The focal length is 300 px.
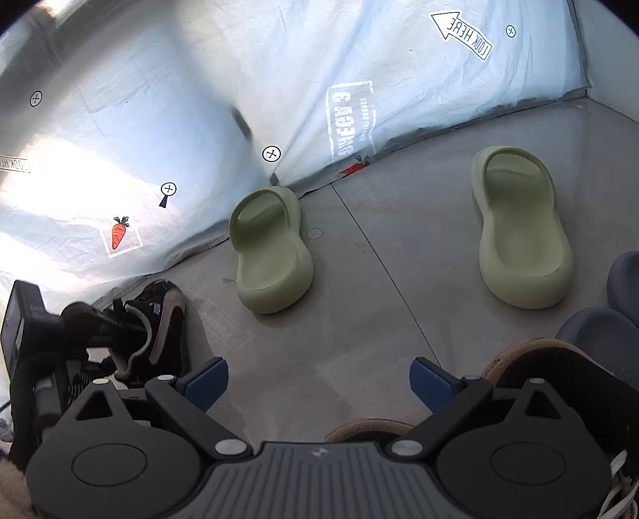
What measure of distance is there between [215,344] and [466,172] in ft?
1.359

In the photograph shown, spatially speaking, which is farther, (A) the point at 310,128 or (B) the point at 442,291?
(A) the point at 310,128

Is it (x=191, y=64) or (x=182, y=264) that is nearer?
(x=191, y=64)

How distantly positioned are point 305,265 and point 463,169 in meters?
0.277

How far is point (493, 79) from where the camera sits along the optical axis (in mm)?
388

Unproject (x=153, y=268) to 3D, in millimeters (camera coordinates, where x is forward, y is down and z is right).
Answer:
(519, -42, -322)

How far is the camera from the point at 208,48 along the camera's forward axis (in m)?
0.292

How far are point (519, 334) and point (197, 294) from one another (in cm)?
41.5

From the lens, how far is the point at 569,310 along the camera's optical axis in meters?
0.197

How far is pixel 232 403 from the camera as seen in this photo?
27.7cm

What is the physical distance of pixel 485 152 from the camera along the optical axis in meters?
0.275

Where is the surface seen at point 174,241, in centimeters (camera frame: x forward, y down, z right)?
(51.0, -9.1, -27.1)

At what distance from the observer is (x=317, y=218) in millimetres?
430

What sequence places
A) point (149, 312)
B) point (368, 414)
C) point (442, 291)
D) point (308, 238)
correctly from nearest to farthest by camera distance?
point (368, 414), point (442, 291), point (149, 312), point (308, 238)

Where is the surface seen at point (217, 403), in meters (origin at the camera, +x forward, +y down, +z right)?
(0.284, 0.118, -0.106)

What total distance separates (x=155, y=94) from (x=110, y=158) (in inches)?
5.05

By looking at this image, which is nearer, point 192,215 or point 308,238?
point 308,238

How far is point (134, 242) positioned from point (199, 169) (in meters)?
0.197

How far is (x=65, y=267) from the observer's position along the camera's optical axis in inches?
18.03

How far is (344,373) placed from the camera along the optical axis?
254 millimetres

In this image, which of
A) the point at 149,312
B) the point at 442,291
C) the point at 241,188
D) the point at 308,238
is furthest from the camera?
the point at 241,188

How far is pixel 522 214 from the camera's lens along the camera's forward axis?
9.82 inches

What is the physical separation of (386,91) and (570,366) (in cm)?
46.1
